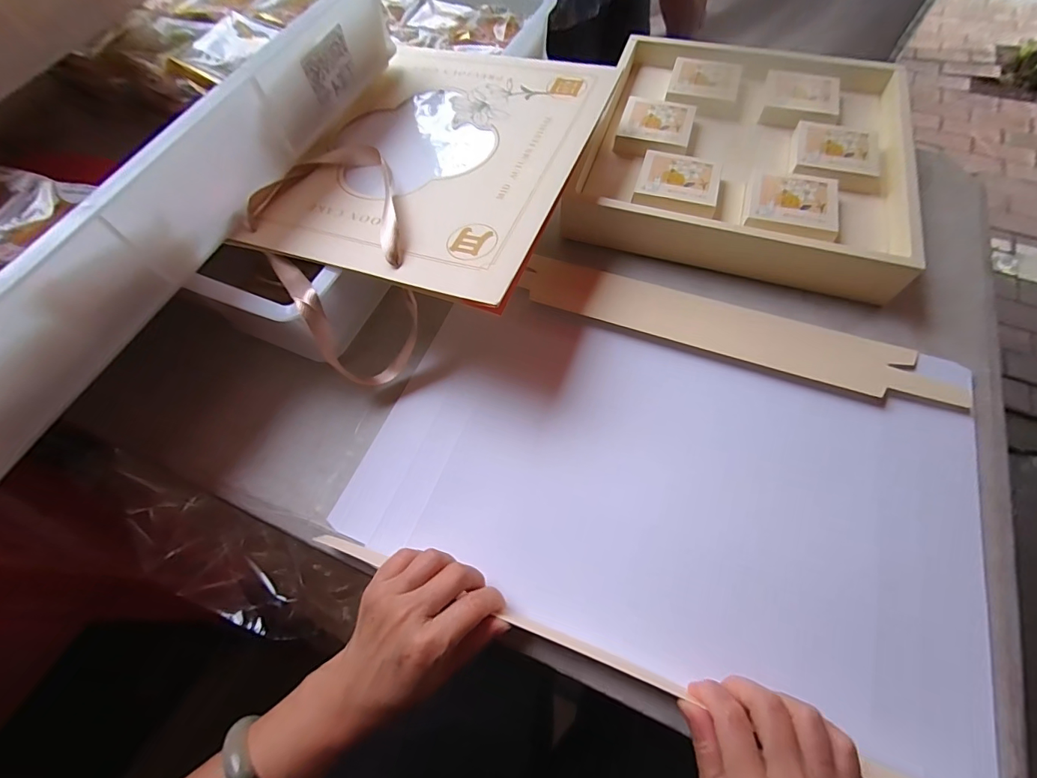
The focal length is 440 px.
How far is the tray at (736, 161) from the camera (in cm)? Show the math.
Edges: (565, 191), (926, 265)
Actual size: about 44.0 cm
Apparent size = sqrt((926 - 565)^2 + (265 - 191)^2) = 369 px
Distance from the camera = focal length * actual size / apparent size = 440 * 44.0 / 369 = 52.5 cm
